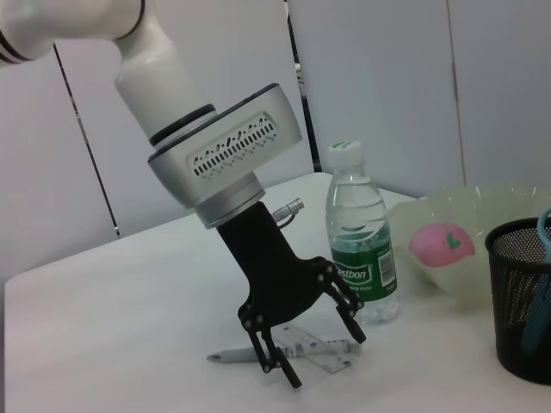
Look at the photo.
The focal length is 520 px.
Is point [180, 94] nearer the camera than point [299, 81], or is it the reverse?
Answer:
Point [180, 94].
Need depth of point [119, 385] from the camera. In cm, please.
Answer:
50.8 cm.
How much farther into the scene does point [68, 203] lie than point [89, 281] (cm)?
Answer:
13.0 cm.
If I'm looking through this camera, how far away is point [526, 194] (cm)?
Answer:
61.6 cm.
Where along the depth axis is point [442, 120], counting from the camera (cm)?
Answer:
71.9 cm.
